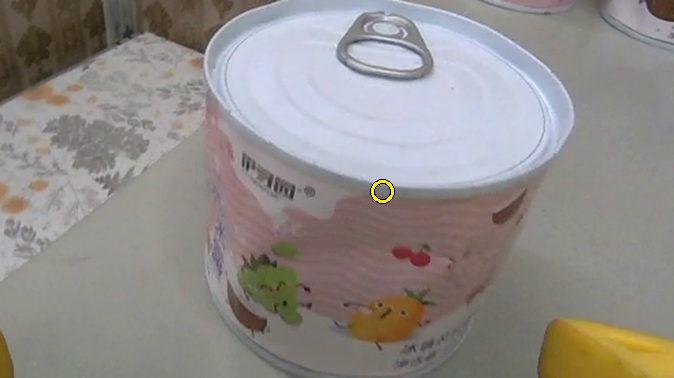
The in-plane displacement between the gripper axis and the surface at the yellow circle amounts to 0.7 inches to the right and 1.2 inches up.
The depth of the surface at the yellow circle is 3.3 inches.
